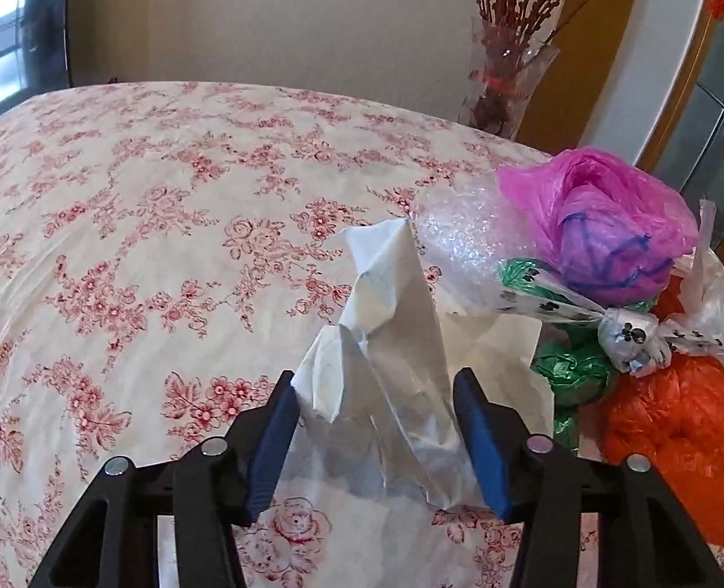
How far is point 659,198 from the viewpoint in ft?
0.481

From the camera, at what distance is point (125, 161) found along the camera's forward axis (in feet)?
0.764

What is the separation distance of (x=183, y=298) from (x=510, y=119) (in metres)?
0.512

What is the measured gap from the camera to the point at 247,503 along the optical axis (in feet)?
0.209

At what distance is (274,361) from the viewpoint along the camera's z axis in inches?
5.72

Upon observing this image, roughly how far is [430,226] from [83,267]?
0.207 m

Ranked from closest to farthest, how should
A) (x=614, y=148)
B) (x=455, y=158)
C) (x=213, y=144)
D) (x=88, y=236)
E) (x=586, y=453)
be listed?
(x=586, y=453), (x=88, y=236), (x=213, y=144), (x=455, y=158), (x=614, y=148)

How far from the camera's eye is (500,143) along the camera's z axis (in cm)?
36.8

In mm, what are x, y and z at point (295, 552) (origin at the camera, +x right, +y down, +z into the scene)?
(-24, 89, 96)

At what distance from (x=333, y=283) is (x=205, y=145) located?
18.9 centimetres

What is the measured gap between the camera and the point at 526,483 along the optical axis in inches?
2.53

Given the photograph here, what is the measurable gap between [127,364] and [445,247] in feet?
0.563

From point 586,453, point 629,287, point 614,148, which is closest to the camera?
point 629,287

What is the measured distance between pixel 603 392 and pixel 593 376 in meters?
0.011

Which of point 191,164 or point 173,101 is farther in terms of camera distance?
point 173,101

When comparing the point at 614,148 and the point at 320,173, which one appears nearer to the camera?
the point at 320,173

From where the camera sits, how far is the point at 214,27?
64.0 centimetres

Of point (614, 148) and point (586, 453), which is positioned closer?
point (586, 453)

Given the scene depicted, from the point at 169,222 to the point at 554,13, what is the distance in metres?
0.825

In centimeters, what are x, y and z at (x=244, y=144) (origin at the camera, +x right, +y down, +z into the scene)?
(-10.1, -12.7, 26.9)

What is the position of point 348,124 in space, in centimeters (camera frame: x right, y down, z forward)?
(-1.5, -17.0, 32.4)

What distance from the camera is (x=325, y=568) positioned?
93mm

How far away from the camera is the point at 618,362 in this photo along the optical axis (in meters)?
0.111
